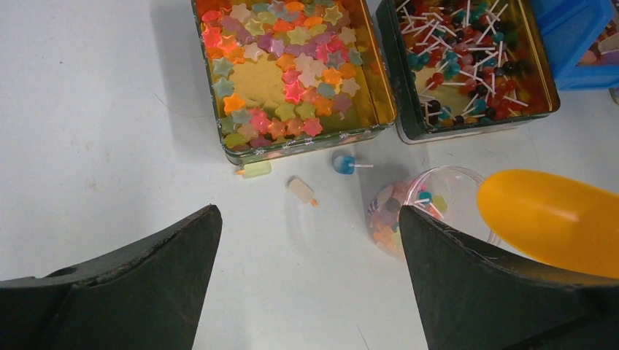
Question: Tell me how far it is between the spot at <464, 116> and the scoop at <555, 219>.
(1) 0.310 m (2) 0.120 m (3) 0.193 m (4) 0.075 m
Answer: 3

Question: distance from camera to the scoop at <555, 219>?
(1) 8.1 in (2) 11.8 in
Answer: 1

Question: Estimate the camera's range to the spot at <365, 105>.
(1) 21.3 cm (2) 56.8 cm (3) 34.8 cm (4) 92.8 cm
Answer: 3

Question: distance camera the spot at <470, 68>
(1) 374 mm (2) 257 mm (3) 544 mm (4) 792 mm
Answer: 1

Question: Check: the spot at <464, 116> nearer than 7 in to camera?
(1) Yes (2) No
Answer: 2

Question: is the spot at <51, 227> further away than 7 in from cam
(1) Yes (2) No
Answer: 1

